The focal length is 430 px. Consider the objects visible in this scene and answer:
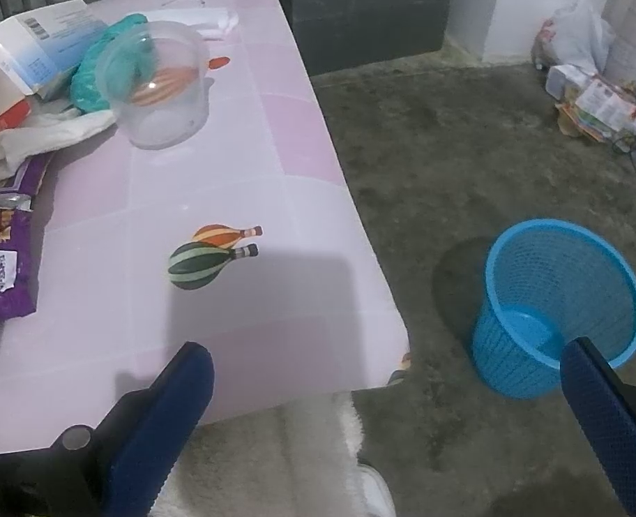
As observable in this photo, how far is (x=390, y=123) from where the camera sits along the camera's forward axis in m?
1.060

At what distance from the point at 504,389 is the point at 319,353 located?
1.761 feet

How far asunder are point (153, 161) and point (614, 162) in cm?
119.5

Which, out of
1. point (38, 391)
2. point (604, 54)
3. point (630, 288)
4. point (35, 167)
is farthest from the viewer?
point (604, 54)

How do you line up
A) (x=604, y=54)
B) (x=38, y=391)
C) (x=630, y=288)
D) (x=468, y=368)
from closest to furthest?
(x=38, y=391) → (x=630, y=288) → (x=468, y=368) → (x=604, y=54)

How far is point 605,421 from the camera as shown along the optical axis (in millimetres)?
74

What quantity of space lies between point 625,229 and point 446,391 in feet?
2.054

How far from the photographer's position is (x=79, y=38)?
0.952 ft

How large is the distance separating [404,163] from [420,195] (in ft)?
0.348

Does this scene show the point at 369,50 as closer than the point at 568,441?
No

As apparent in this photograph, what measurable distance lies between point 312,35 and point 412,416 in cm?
98.1

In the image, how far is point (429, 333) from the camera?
0.729 meters

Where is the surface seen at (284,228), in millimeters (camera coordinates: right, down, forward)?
(-19, -17, 251)

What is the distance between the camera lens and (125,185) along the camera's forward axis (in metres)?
0.274

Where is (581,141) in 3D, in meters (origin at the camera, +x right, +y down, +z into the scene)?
(0.747, -0.334, 1.032)

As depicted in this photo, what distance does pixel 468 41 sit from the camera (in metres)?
1.278

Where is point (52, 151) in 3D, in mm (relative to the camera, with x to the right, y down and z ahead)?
(-191, -70, 256)

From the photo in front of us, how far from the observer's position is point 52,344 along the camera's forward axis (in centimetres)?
20.4

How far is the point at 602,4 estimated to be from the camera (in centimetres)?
113.5

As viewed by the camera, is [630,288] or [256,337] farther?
[630,288]

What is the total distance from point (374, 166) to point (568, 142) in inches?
22.88

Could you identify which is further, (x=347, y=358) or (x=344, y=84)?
(x=344, y=84)

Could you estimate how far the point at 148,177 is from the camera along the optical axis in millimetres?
278
